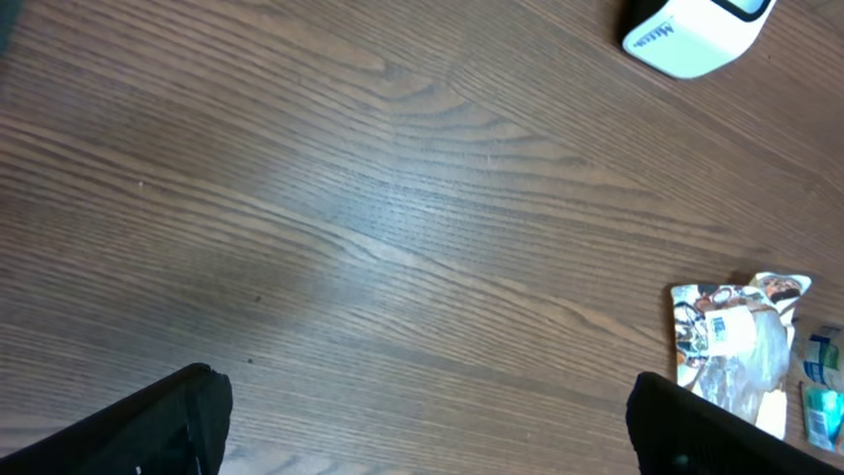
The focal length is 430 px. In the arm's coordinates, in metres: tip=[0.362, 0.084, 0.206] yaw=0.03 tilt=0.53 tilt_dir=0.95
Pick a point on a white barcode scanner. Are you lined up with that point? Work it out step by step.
White barcode scanner: at (690, 34)
Where the gripper would land: (319, 274)
Offset right in the image ≈ 0.276 m
Offset up in the image ≈ 0.186 m
Image right, in the arm's axes = (cos(yaw), sin(yaw)) = (cos(0.03), sin(0.03)) = (1.000, 0.030)
Image up, in the arm's axes = (-sin(yaw), cos(yaw)) = (-0.030, 1.000)
Move = offset right * image right + offset up * image up = 0.276 * (1.000, 0.030) + 0.186 * (-0.030, 1.000) = (0.270, 0.194) m
Goal = tip + move = (0.362, 0.084) + (0.270, 0.194) = (0.632, 0.278) m
Length of the move = sqrt(0.270^2 + 0.194^2) = 0.332 m
Lined up (within 0.02 m)? 0.332 >= 0.02, so no
